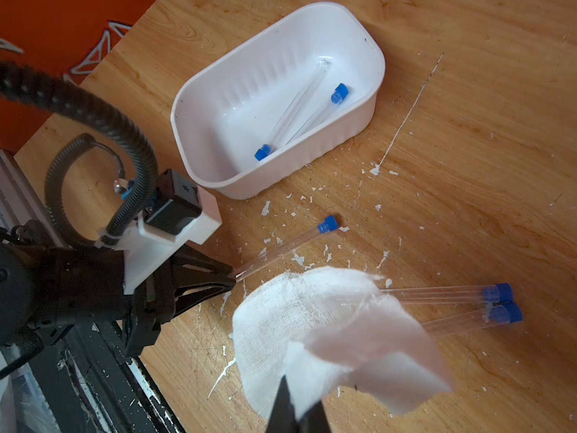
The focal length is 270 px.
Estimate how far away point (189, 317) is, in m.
0.328
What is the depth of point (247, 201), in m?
0.354
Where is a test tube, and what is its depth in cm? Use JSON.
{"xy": [329, 224], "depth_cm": 31.3}
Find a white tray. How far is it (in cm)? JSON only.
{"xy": [230, 105], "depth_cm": 39.1}
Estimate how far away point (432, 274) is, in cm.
27.5
